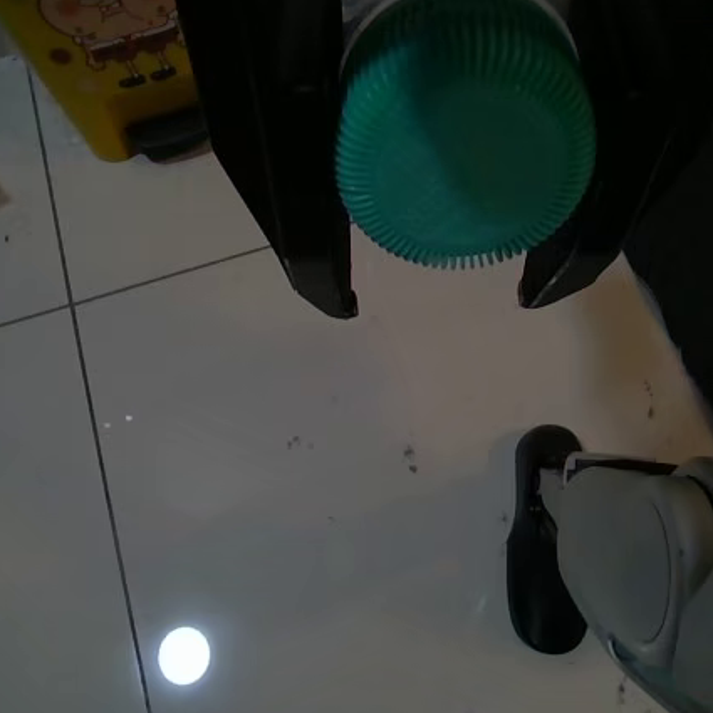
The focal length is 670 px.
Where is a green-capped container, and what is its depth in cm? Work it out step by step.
Pixel: (467, 126)
Edges: (339, 117), (594, 117)
Apparent size = 594 − 339 = 255 px
True size ≈ 2.6 cm
Depth = focal length × true size / apparent size = 670 × 2.6 / 255 = 6.8 cm
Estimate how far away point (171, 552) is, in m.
0.60
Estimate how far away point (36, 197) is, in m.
0.68
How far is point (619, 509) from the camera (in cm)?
29.8
